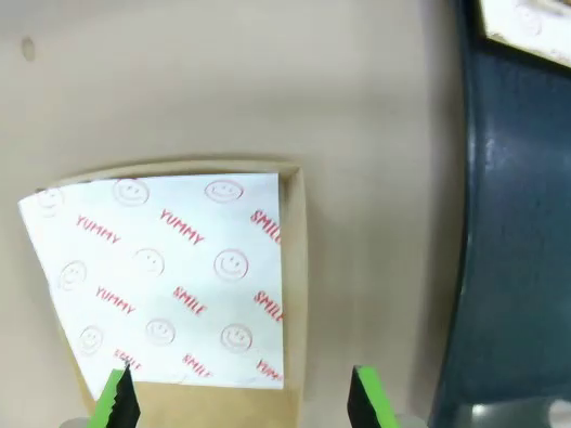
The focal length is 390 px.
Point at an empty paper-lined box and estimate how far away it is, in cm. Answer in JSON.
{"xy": [192, 406], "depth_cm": 23.0}
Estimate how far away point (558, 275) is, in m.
0.17
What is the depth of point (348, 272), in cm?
20.0
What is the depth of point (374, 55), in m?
0.16
